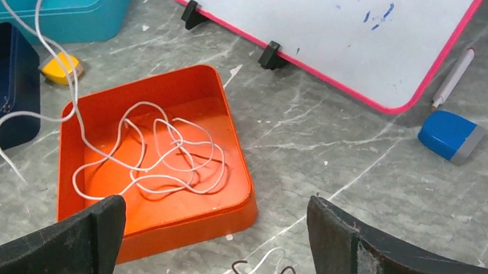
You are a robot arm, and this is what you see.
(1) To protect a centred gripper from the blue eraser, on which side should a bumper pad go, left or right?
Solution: right
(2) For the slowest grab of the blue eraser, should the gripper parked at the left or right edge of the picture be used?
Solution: left
